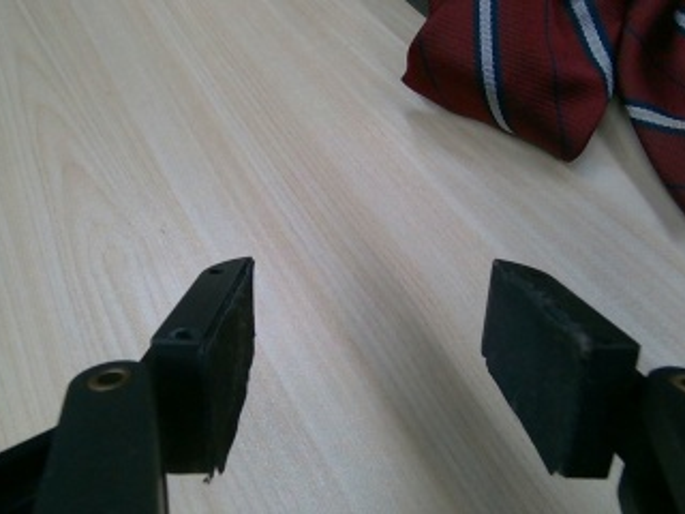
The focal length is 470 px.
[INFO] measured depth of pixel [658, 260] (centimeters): 14.2
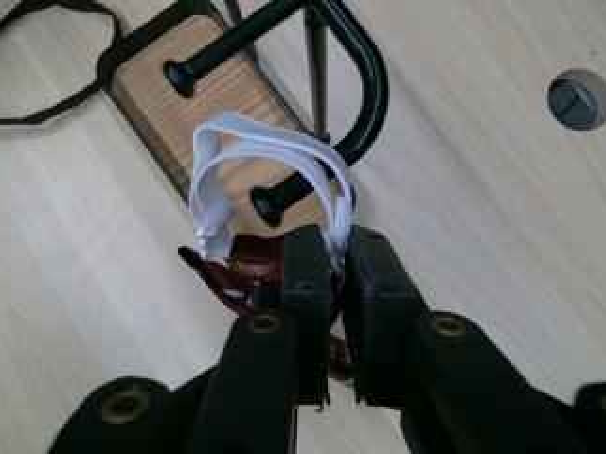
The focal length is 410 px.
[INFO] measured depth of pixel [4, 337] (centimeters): 29.8
